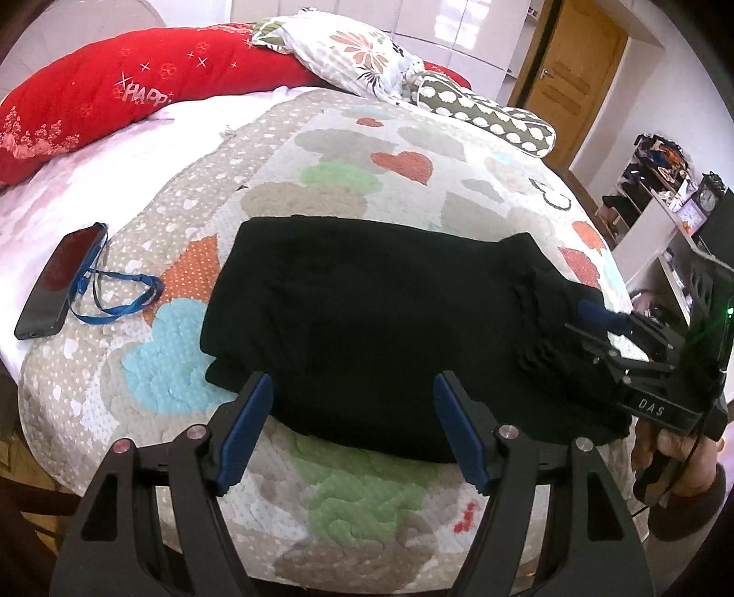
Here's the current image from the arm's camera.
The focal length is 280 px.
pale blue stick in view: no
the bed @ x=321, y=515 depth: 0.122 meters
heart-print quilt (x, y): x=413, y=152
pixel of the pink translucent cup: no pink translucent cup visible
